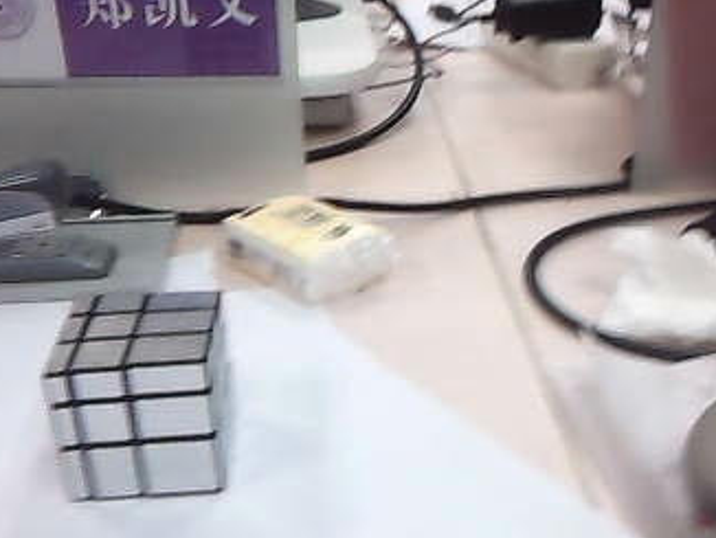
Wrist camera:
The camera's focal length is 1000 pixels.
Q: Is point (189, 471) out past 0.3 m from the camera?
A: yes
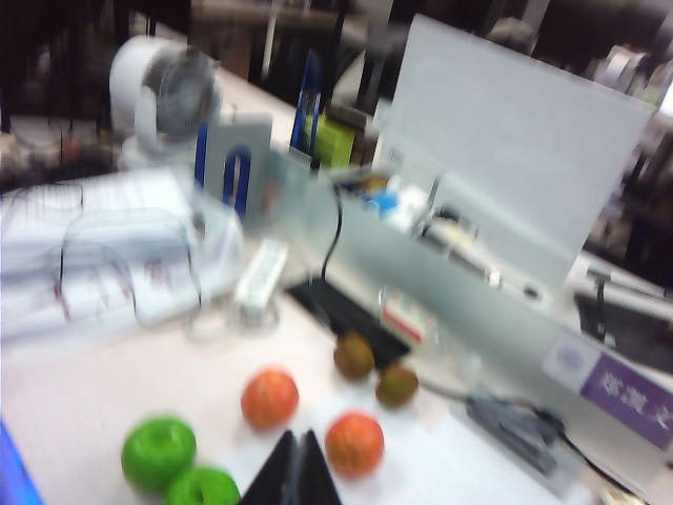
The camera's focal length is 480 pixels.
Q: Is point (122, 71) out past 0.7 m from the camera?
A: yes
